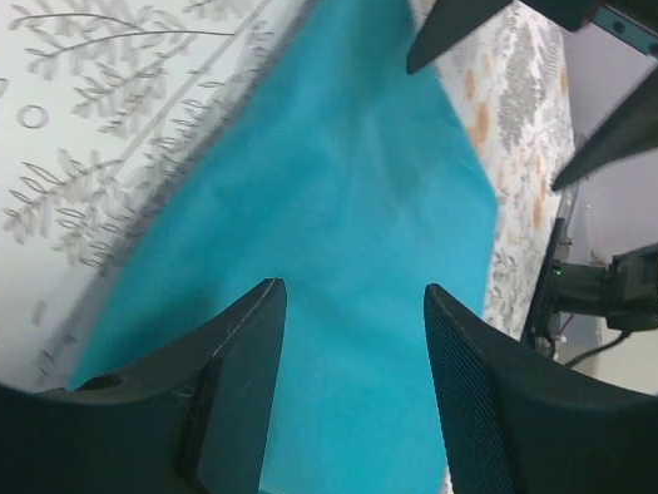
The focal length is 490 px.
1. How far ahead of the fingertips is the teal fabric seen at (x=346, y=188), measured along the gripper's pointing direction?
About 7.3 centimeters.
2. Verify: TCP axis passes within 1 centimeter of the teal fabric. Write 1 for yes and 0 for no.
0
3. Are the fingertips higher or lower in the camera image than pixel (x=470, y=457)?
Higher.
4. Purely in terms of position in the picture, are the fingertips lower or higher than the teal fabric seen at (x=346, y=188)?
Lower.
